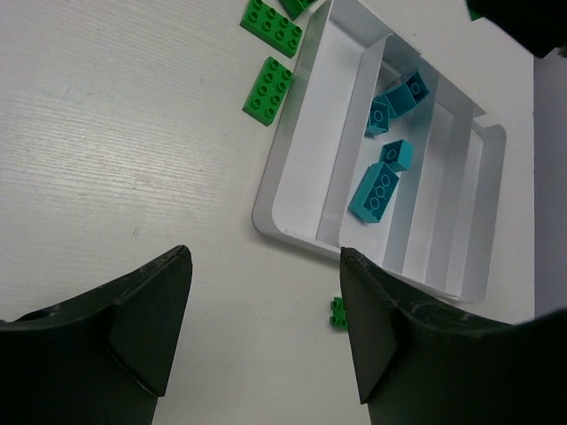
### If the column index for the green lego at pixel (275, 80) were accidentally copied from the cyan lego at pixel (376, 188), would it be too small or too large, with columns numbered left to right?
Too large

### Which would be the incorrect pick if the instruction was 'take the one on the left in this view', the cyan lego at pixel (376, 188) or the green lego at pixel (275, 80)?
The cyan lego

